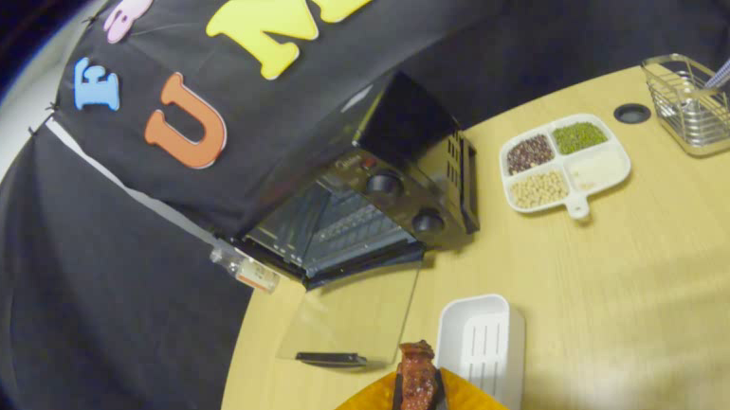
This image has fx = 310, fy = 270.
| larger camera distance the spot at (166,316) or the spot at (393,59) | the spot at (166,316) |
| larger camera distance the spot at (204,359) or the spot at (384,58) | the spot at (204,359) |
| larger camera distance the spot at (443,358) or the spot at (175,274) | the spot at (175,274) |
| Distance (the spot at (384,58), the spot at (175,274)) | 896 mm |
